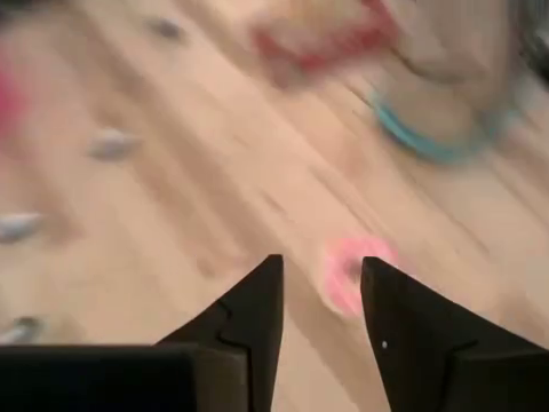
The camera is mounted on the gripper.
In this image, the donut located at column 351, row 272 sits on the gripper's right.
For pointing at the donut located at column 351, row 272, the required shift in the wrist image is down.
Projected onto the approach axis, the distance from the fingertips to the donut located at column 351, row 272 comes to 22 centimeters.
